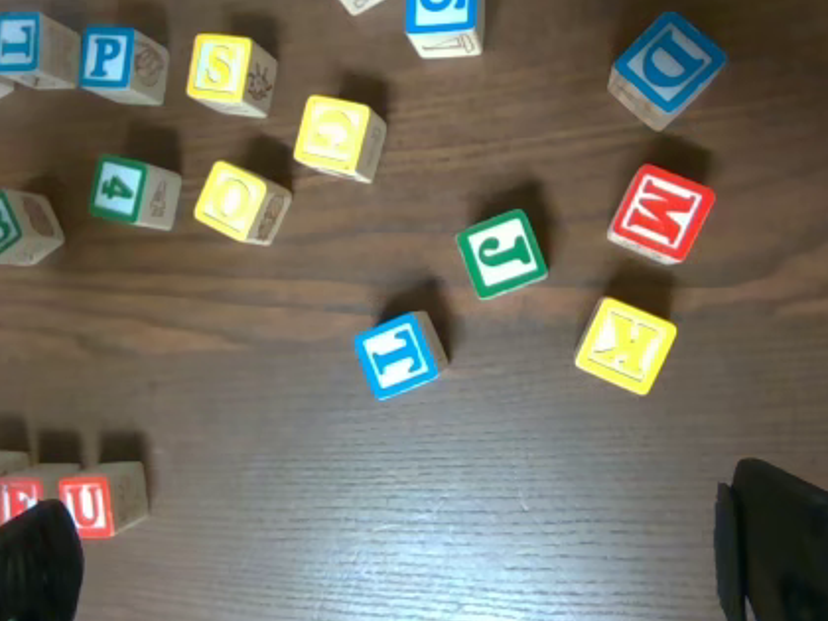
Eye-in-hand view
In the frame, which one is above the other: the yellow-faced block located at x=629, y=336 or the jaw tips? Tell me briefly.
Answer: The yellow-faced block located at x=629, y=336 appears above the jaw tips in the frame.
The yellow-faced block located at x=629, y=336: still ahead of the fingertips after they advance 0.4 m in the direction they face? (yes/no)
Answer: No
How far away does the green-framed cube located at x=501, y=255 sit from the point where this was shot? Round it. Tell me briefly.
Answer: 0.26 m or so.
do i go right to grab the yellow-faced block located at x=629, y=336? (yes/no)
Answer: Yes
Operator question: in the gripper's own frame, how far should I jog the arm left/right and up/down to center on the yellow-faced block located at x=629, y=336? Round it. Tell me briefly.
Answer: Go 0.10 m right and 0.05 m down.
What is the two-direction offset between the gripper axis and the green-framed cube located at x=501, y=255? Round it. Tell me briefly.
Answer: Move the gripper 0.05 m right and 0.02 m down.
